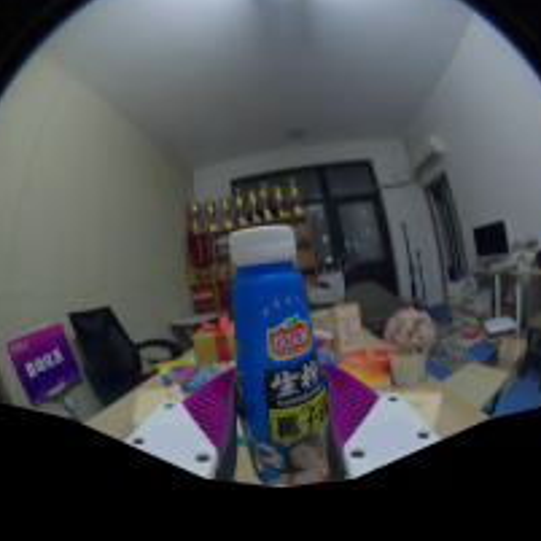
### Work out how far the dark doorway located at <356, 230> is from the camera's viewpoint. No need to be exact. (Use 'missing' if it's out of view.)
333 cm

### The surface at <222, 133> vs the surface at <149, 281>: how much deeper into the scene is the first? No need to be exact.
39 cm

